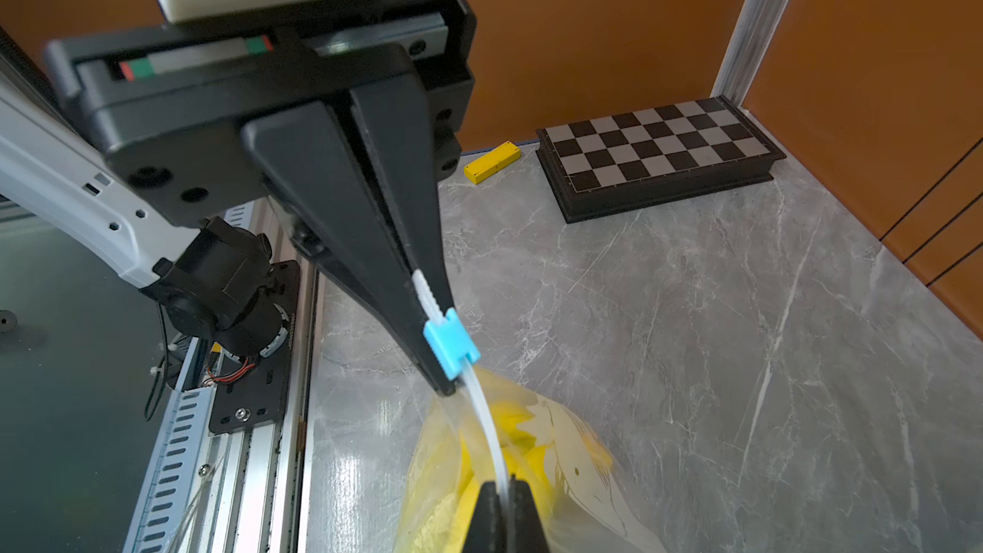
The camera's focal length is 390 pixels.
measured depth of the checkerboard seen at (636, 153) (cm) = 55.7
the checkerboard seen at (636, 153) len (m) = 0.322
